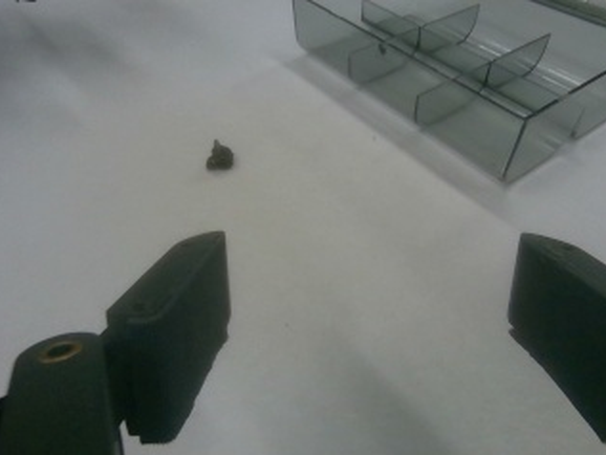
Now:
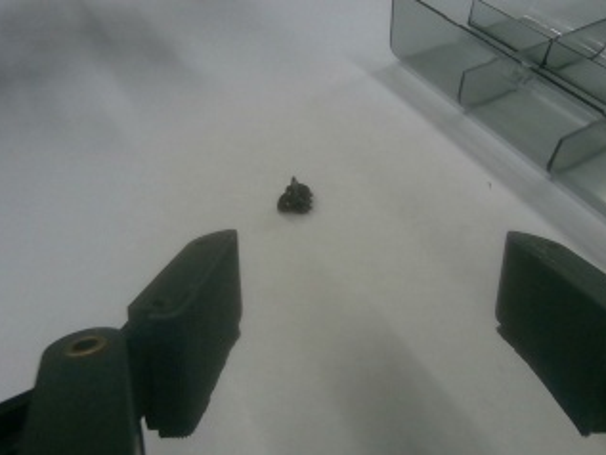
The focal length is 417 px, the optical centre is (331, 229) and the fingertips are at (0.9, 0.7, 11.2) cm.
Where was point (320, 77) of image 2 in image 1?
[240, 68]
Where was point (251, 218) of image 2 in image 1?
[185, 179]
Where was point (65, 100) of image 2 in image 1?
[21, 98]
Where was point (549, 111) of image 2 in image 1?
[418, 81]
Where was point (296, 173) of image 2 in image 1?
[220, 138]
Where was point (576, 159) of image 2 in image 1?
[439, 114]
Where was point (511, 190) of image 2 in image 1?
[390, 140]
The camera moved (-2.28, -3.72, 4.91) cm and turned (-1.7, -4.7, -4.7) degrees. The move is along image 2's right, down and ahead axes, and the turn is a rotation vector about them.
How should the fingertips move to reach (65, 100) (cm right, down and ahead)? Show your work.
Same point in image 1: (21, 98)
Lens distortion: small
Without the rotation = (21, 98) rotated by (1.7, 4.7, 4.7) degrees = (80, 69)
Shift in y = 69 - 100 = -31 px
Pixels from centre = 69 - 229 = -160 px
Depth = (focal length * move down - pixels from centre * move ahead) / shift = (417 * (-3.72) - (-160) * 4.91) / (-31) = (-1551.24 - (-785.6)) / (-31) = -765.64 / (-31) = 24.7 cm
Right of the camera ≈ -16.0 cm
Down from the camera ≈ -7.7 cm
Offset = (right, down, depth) - fingertips = (-16.0, -7.7, 24.7) - (0.9, 0.7, 11.2) = (-16.9, -8.4, 13.5) cm
Would the fingertips close on that exact spot? no
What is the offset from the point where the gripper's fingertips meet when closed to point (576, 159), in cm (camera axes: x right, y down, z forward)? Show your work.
Same point in image 1: (439, 114)
Lens distortion: small
Without the rotation = (439, 114) rotated by (1.7, 4.7, 4.7) degrees = (487, 108)
Shift in x = 487 - 576 = -89 px
Pixels from centre = 487 - 331 = 156 px
Depth = (focal length * move right - pixels from centre * move ahead) / shift = (417 * (-2.28) - 156 * 4.91) / (-89) = (-950.76 - 765.96) / (-89) = -1716.72 / (-89) = 19.3 cm
Right of the camera = (x - centre x) * depth / focal length = (576 - 331) * 19.3 / 417 = 11.3 cm
Down from the camera = (y - centre y) * depth / focal length = (159 - 229) * 19.3 / 417 = -3.2 cm
Offset = (right, down, depth) - fingertips = (11.3, -3.2, 19.3) - (0.9, 0.7, 11.2) = (10.4, -3.9, 8.1) cm
Would the fingertips close on that exact spot? no
